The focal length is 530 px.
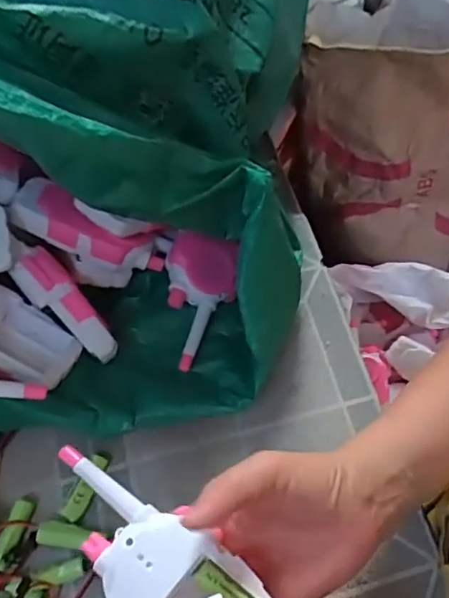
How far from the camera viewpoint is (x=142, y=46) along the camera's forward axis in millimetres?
361

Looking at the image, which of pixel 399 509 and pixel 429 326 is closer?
pixel 399 509

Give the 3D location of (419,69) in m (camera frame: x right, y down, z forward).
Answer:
(0.306, -0.352, 0.849)

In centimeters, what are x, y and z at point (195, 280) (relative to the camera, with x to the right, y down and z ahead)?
(-2.3, -1.4, 45.9)

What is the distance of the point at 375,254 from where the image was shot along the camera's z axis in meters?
1.20

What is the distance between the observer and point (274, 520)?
0.942 ft

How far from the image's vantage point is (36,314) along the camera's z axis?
1.462 feet

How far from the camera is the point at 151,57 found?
0.37 metres

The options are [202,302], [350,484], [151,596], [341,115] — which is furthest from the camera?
[341,115]

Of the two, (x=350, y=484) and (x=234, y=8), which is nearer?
(x=350, y=484)

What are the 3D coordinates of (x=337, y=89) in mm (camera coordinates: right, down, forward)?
(188, -340, 907)

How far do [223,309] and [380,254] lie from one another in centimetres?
81.3

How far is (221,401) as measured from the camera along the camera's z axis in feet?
1.38

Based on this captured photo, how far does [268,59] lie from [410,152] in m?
0.60

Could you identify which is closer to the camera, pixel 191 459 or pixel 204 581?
pixel 204 581

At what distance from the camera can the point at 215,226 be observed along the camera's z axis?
427mm

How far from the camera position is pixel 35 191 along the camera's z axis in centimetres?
44.2

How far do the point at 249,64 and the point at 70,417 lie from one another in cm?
30.2

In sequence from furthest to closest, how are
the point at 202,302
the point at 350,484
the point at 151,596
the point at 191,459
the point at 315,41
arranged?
the point at 315,41 > the point at 202,302 > the point at 191,459 > the point at 350,484 > the point at 151,596

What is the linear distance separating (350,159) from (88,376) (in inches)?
28.85

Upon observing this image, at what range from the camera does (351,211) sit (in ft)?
3.60

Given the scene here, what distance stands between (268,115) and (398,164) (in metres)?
0.49

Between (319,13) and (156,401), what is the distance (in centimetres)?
75.0
